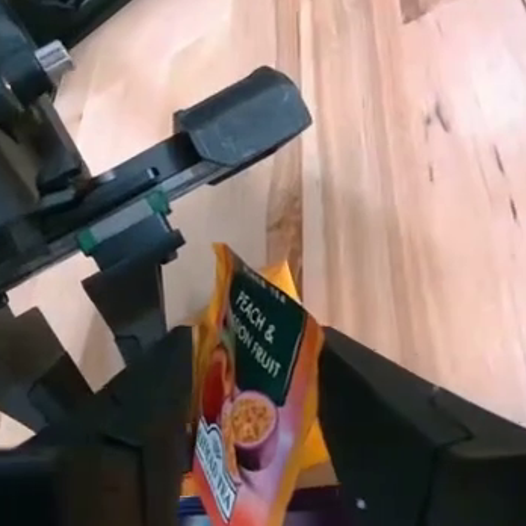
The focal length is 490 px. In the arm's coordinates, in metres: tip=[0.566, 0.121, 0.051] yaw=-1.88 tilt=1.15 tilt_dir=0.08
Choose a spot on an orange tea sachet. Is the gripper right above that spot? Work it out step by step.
Orange tea sachet: pixel (259, 328)
Going straight down, the gripper lands at: (260, 345)
Offset right in the picture: about 0.005 m
Offset up in the picture: about 0.000 m
Picture right, in the arm's axes = (cos(yaw), sin(yaw)) = (cos(-1.88), sin(-1.88)) = (-0.304, -0.953)
Picture up, in the arm's axes = (-sin(yaw), cos(yaw)) = (0.953, -0.304)
Move = offset right * picture right + offset up * picture up = 0.005 * (-0.304, -0.953) + 0.000 * (0.953, -0.304) = (-0.002, -0.005) m
Target = tip + move = (0.566, 0.121) + (-0.002, -0.005) = (0.564, 0.116) m
Length of the move = sqrt((-0.002)^2 + (-0.005)^2) = 0.005 m
Lined up (within 0.02 m)? 0.005 < 0.02, so yes
